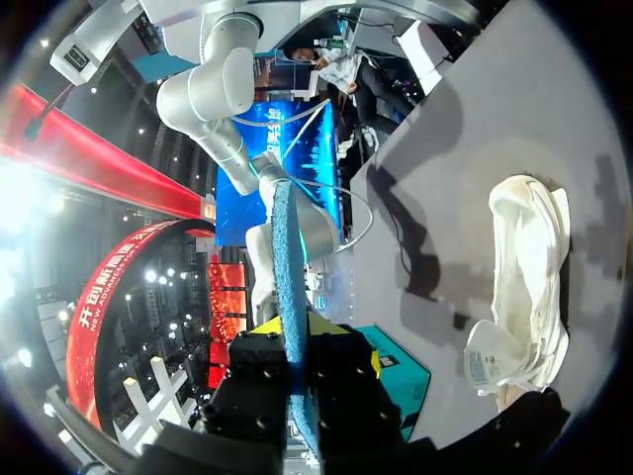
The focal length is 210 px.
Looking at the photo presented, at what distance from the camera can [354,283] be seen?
37.35 inches

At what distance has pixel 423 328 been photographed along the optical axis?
1.311 ft

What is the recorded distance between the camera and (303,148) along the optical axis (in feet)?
7.664

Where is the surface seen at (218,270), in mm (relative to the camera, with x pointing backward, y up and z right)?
(-6571, -1146, -3089)

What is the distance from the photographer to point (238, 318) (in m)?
6.435

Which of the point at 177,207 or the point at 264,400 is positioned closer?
the point at 264,400

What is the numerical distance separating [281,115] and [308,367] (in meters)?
2.804

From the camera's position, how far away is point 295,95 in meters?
4.673

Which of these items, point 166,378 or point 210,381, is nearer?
point 166,378

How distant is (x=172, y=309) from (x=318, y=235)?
6307 millimetres

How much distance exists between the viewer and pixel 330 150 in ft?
7.780

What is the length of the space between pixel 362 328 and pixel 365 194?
49.8 cm

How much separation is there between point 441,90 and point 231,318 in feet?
24.352

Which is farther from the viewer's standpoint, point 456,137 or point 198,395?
point 198,395

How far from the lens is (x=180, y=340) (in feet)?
15.958

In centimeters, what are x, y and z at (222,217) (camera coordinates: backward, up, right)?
(-223.5, 22.3, -99.2)

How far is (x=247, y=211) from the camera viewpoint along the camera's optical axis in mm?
2252
